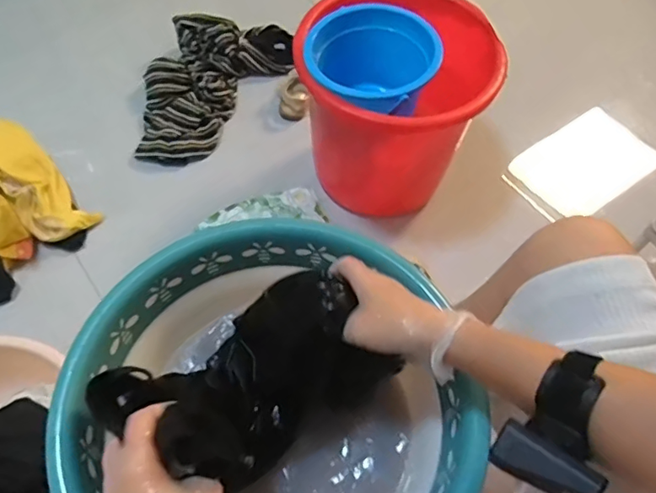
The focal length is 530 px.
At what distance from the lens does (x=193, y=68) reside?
3.787 feet

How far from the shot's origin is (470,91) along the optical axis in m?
0.975

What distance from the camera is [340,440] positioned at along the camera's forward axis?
543 millimetres

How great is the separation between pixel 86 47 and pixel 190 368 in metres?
1.595

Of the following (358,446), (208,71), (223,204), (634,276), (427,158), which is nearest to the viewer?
(634,276)

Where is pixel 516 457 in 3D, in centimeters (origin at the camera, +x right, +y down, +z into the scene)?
(12.9, 14.5, 36.0)

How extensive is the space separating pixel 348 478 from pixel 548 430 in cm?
23.6

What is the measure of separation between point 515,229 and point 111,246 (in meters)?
0.784

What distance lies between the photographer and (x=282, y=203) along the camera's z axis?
995 millimetres

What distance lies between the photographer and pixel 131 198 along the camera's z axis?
105.2 centimetres

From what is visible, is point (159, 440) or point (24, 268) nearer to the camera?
point (159, 440)

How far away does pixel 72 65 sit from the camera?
1.780 metres

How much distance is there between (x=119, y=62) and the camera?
184.5 cm

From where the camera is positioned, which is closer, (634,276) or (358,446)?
(634,276)

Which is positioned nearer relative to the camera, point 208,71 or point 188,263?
point 188,263

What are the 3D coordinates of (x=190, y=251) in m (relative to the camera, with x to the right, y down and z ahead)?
(-0.143, 0.006, 0.543)

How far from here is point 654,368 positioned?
41.0cm

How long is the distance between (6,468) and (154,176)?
59.4 centimetres

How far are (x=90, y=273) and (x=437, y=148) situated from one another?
649 mm

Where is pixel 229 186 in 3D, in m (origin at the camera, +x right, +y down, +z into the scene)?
(-0.194, -0.116, 1.031)

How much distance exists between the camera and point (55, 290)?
91.5cm

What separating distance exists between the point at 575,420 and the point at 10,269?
0.936 m

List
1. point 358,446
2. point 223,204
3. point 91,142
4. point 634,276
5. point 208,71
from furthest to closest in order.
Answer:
point 91,142
point 208,71
point 223,204
point 358,446
point 634,276
